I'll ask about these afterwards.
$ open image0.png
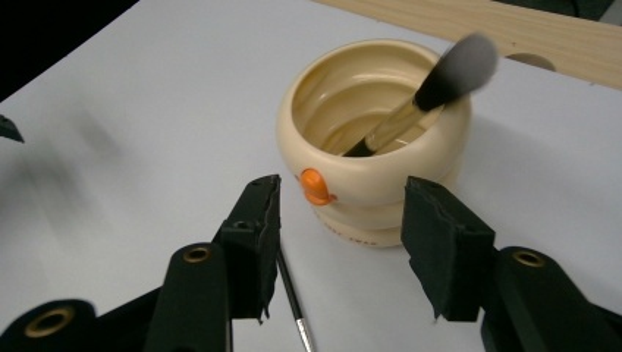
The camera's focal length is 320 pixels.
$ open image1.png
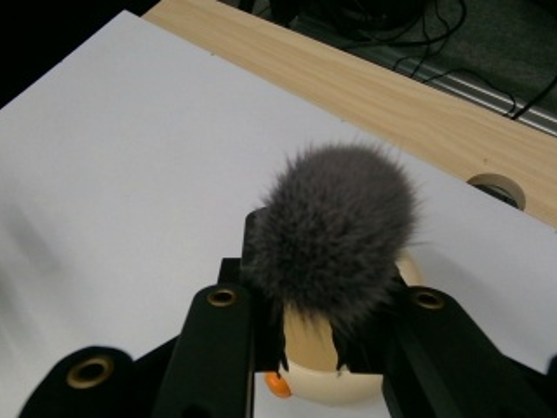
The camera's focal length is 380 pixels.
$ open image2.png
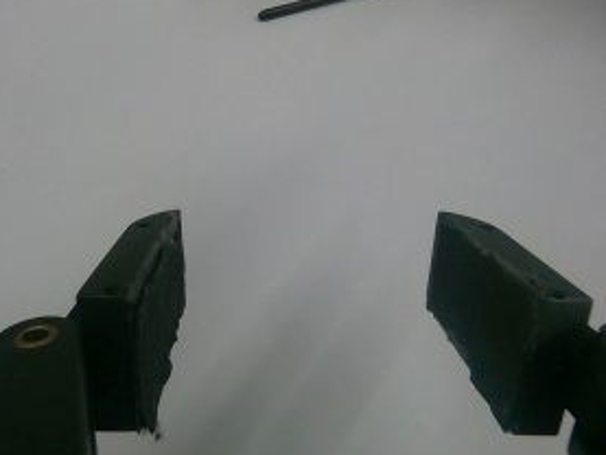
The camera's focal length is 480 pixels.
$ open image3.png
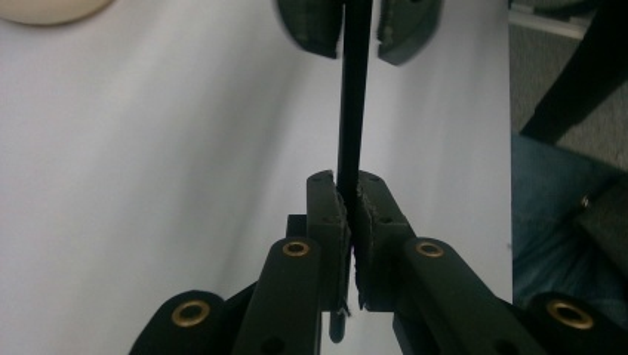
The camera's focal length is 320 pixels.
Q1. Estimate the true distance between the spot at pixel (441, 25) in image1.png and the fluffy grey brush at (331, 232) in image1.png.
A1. About 161.9 cm.

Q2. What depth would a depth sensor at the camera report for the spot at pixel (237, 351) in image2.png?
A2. About 17.6 cm.

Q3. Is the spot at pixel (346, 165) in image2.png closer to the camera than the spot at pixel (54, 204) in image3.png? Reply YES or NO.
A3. NO.

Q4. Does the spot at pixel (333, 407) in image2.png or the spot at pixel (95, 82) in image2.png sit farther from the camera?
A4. The spot at pixel (95, 82) in image2.png.

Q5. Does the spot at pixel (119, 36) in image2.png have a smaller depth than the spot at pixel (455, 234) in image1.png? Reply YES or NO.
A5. YES.

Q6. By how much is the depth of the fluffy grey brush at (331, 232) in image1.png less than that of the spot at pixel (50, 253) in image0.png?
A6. 23.5 cm.

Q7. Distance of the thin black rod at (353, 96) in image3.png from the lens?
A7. About 7.7 cm.

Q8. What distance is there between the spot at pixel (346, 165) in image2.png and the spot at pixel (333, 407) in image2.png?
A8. About 11.2 cm.

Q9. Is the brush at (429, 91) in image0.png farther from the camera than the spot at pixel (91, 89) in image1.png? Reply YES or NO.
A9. NO.

